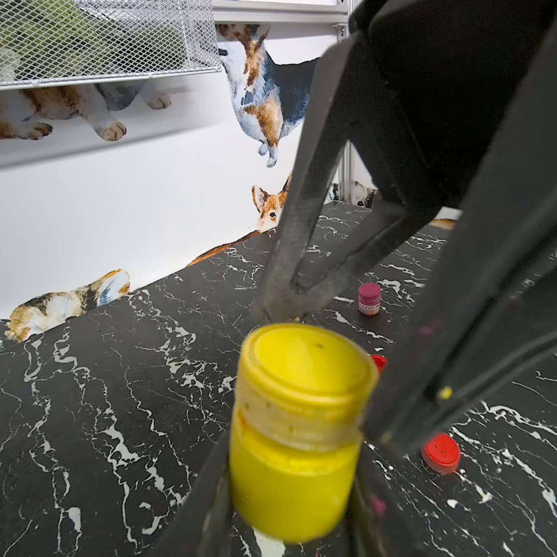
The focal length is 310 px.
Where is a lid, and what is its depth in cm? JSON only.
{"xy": [441, 453], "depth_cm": 29.5}
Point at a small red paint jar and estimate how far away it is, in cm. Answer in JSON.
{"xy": [370, 304], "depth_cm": 46.9}
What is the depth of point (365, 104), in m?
0.095
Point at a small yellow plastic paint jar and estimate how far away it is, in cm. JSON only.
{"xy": [307, 376], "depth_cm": 7.0}
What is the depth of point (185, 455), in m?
0.322
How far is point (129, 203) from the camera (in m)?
0.584
